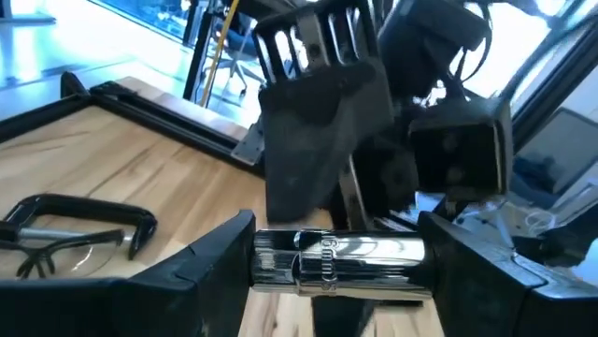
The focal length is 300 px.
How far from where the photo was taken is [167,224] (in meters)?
0.43

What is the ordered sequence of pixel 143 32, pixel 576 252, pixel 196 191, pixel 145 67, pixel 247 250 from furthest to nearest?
pixel 143 32 → pixel 145 67 → pixel 576 252 → pixel 196 191 → pixel 247 250

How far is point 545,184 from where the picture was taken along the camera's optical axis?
92.19 inches

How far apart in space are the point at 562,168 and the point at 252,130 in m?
2.63

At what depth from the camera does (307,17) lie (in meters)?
0.13

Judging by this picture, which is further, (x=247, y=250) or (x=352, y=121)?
(x=352, y=121)

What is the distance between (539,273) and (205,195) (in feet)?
1.63

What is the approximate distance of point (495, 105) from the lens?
0.517 feet

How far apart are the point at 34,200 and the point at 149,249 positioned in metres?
0.14

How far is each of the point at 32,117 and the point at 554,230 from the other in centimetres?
98.5

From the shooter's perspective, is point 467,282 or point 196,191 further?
point 196,191

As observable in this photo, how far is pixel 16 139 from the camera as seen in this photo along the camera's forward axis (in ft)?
1.44

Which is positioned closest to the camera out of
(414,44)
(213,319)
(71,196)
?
(213,319)

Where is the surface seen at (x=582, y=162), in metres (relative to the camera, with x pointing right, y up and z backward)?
(2.084, 0.068, -2.219)

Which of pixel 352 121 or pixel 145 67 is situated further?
pixel 145 67

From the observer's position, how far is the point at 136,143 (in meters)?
0.54

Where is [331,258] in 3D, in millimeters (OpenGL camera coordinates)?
(9, -26, -89)

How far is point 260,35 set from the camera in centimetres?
14.9

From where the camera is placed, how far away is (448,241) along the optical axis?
82 mm

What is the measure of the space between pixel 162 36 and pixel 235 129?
342.6 centimetres

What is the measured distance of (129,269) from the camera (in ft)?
1.17

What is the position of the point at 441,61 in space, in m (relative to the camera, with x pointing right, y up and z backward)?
(0.090, 0.071, -0.193)

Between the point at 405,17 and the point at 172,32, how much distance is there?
12.529ft
